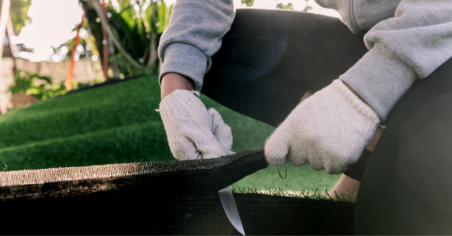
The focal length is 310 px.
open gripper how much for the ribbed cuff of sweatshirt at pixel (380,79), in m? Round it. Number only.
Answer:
0.06
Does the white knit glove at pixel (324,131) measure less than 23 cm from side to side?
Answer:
Yep.
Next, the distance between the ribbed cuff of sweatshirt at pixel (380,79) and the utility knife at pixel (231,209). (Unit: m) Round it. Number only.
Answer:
0.24
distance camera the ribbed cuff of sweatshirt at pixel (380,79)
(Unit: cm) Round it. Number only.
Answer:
36
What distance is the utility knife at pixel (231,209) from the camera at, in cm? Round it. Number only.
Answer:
39
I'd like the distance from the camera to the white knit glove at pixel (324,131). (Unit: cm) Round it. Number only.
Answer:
36
